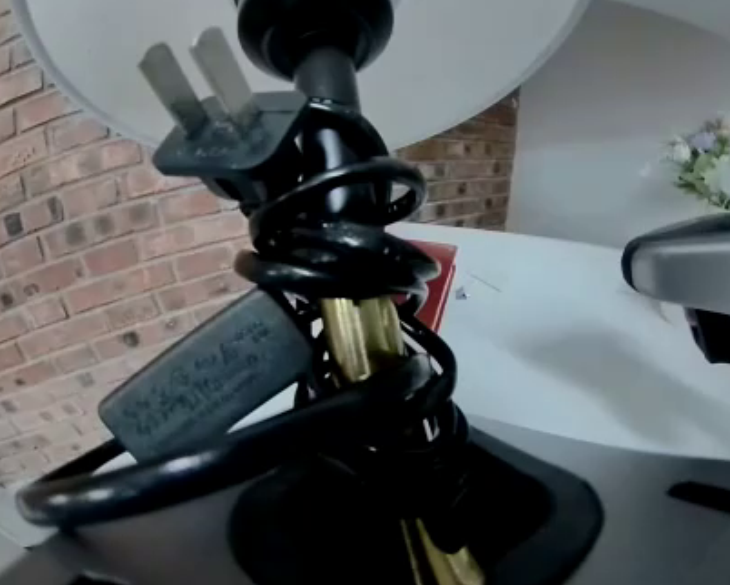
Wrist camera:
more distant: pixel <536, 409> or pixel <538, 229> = pixel <538, 229>
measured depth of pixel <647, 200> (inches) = 19
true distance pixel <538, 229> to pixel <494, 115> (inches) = 16
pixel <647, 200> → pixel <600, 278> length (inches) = 16
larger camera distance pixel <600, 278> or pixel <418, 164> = pixel <418, 164>
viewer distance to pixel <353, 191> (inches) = 3
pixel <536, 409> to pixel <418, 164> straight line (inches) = 24
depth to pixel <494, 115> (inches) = 27
